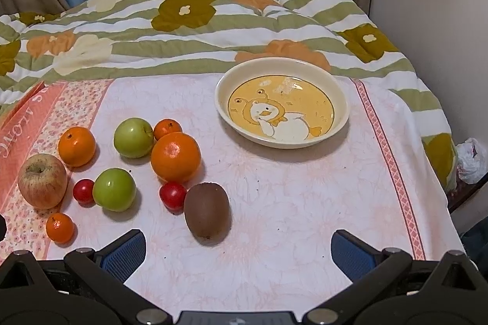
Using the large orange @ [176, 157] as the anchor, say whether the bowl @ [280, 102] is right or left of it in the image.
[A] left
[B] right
[B] right
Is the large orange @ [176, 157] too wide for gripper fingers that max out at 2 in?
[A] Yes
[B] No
[A] Yes
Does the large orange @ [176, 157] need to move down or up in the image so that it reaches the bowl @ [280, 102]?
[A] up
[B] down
[A] up
